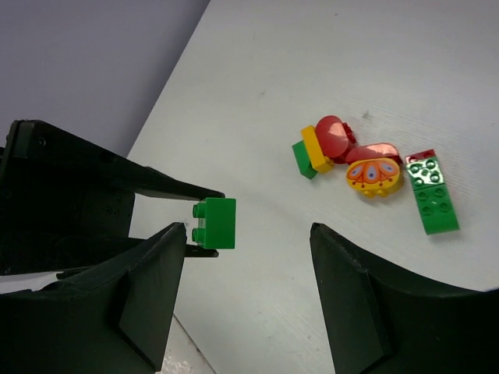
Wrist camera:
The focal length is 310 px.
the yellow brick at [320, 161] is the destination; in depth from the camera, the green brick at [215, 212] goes farther
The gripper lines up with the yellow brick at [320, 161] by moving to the right.
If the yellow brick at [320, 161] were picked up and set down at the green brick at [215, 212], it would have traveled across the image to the left.
